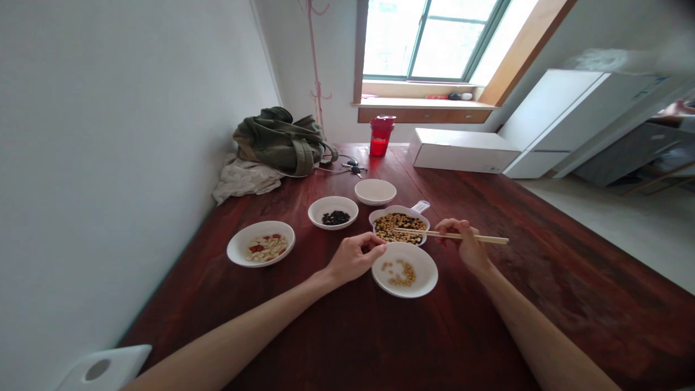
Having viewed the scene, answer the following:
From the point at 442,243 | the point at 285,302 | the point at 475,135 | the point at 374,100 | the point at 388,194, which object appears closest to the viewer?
the point at 285,302

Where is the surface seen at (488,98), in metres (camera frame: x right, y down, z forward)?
(1.560, -1.419, 1.811)

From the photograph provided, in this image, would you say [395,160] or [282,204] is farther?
[395,160]

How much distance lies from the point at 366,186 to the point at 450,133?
513 millimetres

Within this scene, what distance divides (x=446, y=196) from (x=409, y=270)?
339 mm

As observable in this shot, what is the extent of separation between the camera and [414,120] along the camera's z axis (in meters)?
1.863

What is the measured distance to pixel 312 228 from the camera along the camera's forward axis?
458mm

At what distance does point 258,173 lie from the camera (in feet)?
1.767

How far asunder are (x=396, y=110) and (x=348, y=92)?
54.4 centimetres

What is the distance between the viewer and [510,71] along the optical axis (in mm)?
1549

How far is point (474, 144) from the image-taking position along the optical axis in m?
0.615

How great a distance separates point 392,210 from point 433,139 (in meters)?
0.421

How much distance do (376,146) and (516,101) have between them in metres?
2.062

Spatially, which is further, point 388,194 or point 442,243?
point 388,194

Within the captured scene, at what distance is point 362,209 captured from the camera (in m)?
0.522

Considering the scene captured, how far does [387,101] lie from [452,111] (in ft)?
2.473

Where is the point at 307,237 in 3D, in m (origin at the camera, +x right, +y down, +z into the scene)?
(-0.095, 0.134, 0.435)

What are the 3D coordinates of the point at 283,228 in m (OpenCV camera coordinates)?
(-0.146, 0.100, 0.419)

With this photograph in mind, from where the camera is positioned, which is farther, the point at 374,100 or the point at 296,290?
the point at 374,100

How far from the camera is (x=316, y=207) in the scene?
438 mm

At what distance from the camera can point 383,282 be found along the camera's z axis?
1.104 ft

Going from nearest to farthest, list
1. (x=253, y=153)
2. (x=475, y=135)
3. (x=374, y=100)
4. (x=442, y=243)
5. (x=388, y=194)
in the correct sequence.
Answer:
(x=442, y=243), (x=388, y=194), (x=253, y=153), (x=475, y=135), (x=374, y=100)

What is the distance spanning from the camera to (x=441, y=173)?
66.9 cm
